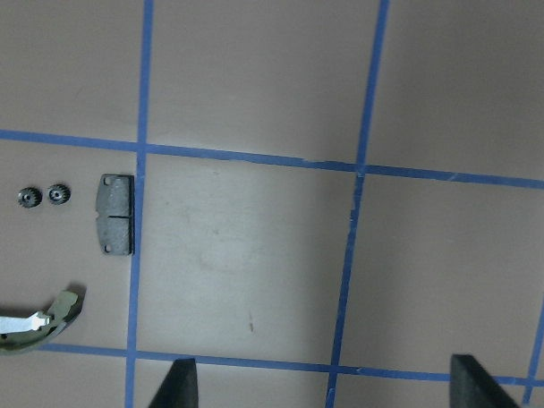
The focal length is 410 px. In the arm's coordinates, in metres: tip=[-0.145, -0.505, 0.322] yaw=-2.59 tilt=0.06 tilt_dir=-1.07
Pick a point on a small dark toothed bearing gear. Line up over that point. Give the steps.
Small dark toothed bearing gear: at (58, 192)
Going straight down, the gripper lands at: (298, 251)
Offset right in the picture ≈ -0.273 m
Offset up in the picture ≈ 0.071 m
Picture right, in the arm's axes = (cos(yaw), sin(yaw)) = (cos(-2.59), sin(-2.59)) = (-0.852, -0.524)
Picture up, in the arm's axes = (-sin(yaw), cos(yaw)) = (0.524, -0.852)
Move = offset right · picture right + offset up · picture up = -0.273 · (-0.852, -0.524) + 0.071 · (0.524, -0.852) = (0.270, 0.083) m
New position = tip + move = (-0.145, -0.505) + (0.270, 0.083) = (0.125, -0.422) m
Length of the move = √(0.270² + 0.083²) = 0.282 m
Lined up before moving (within 0.02 m)? 0.282 ≥ 0.02, so no
